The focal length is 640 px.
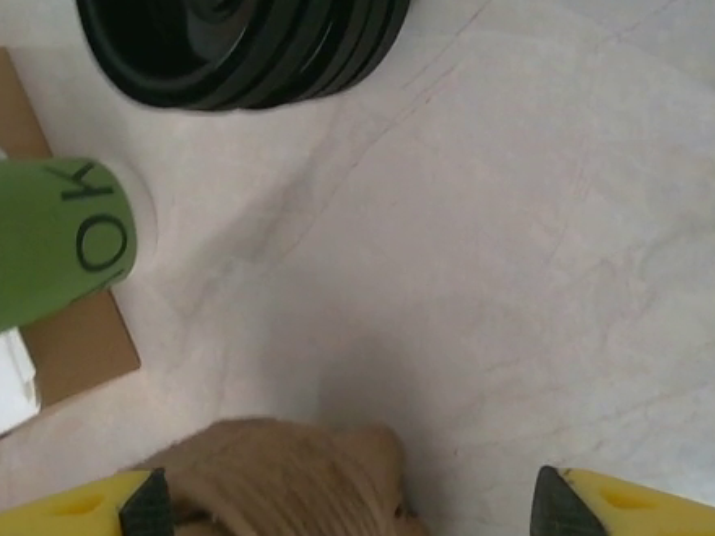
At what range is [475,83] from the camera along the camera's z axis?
19.9 cm

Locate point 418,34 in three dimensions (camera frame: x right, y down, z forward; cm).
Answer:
(2.0, -7.5, 20.6)

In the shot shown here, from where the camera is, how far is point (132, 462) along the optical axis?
1.303 feet

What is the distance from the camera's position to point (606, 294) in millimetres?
192

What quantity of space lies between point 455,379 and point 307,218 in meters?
0.085

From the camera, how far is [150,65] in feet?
0.605

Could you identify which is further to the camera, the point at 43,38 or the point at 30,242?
the point at 43,38

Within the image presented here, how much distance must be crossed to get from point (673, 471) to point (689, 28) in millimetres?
126

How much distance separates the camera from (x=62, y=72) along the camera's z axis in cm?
33.4

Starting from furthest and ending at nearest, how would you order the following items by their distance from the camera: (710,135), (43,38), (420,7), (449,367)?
(43,38) → (449,367) → (420,7) → (710,135)

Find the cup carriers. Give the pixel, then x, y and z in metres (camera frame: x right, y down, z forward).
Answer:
(299,520), at (-0.017, 0.075, 0.188)

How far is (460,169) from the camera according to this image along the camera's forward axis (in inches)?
8.26

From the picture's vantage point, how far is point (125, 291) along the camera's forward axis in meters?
0.351

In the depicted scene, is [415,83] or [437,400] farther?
[437,400]

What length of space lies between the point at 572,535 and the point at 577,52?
0.141m

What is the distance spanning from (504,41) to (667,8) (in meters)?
0.044

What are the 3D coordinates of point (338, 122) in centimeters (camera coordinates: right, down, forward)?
(-0.7, -5.3, 23.4)

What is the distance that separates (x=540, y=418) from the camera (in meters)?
0.216
